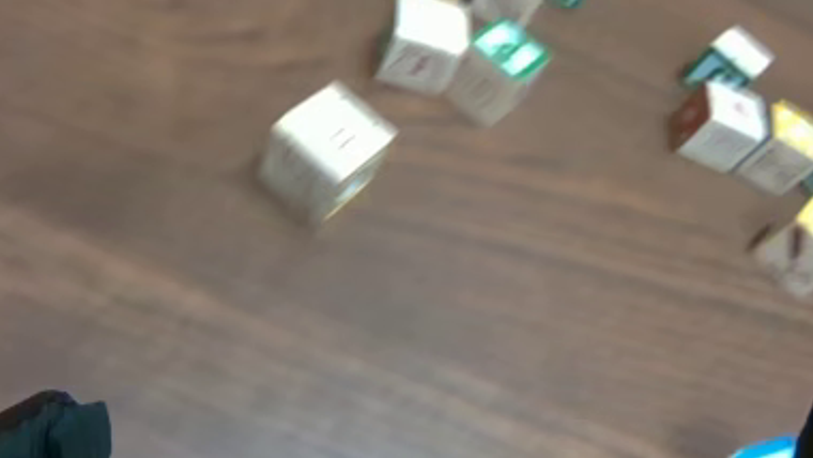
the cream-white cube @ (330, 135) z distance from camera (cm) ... 23.3
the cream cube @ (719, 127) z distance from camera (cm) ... 33.9
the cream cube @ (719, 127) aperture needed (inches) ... 1.6
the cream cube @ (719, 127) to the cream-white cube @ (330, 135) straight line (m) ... 0.205
